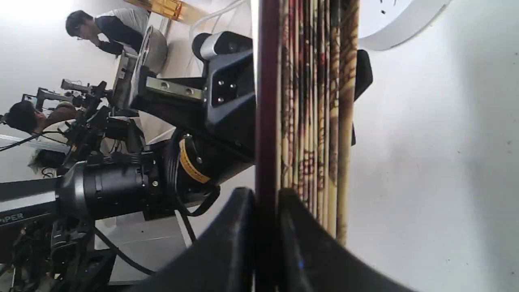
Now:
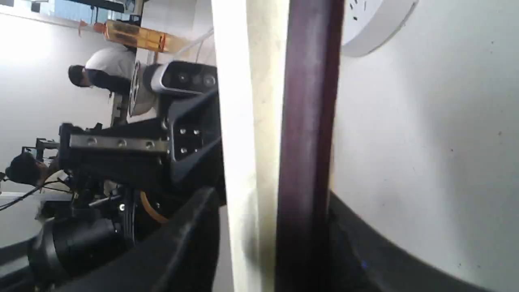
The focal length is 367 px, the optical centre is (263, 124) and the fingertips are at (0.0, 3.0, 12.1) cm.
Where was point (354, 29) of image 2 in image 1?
[382, 23]
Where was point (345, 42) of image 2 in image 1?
[370, 33]
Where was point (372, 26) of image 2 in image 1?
[400, 22]
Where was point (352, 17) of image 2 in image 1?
[380, 11]
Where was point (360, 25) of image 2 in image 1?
[388, 19]
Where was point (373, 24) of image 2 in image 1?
[401, 20]
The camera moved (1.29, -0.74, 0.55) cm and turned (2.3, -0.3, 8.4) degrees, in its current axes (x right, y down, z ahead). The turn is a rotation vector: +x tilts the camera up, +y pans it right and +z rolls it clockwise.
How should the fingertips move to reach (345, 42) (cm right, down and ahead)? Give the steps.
In image 1: (370, 33)
Lens distortion: small
With the camera's turn undone = (370, 33) rotated by (-2.3, 0.3, -8.4) degrees = (358, 34)
Parallax in x = 358 − 345 = 13 px
Pixels from centre = 358 − 263 = 95 px
Depth = (focal length × move right − pixels from centre × move ahead) / parallax = (367 × 1.29 − 95 × 0.55) / 13 = (473.43 − 52.25) / 13 = 421.18 / 13 = 32.4 cm
Right of the camera = (x − centre x) × depth / focal length = (345 − 263) × 32.4 / 367 = 7.2 cm
Down from the camera = (y − centre y) × depth / focal length = (42 − 124) × 32.4 / 367 = -7.2 cm
From the fingertips = (right, down, depth) − fingertips = (7.2, -7.2, 32.4) − (0.0, 3.0, 12.1) = (7.2, -10.2, 20.3) cm
Between the fingers? no
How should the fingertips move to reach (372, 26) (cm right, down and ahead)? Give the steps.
In image 1: (400, 22)
Lens distortion: small
With the camera's turn undone = (400, 22) rotated by (-2.3, 0.3, -8.4) degrees = (385, 19)
Parallax in x = 385 − 372 = 13 px
Pixels from centre = 385 − 263 = 122 px
Depth = (focal length × move right − pixels from centre × move ahead) / parallax = (367 × 1.29 − 122 × 0.55) / 13 = (473.43 − 67.1) / 13 = 406.33 / 13 = 31.3 cm
Right of the camera = (x − centre x) × depth / focal length = (372 − 263) × 31.3 / 367 = 9.3 cm
Down from the camera = (y − centre y) × depth / focal length = (26 − 124) × 31.3 / 367 = -8.4 cm
From the fingertips = (right, down, depth) − fingertips = (9.3, -8.4, 31.3) − (0.0, 3.0, 12.1) = (9.3, -11.4, 19.2) cm
Between the fingers? no
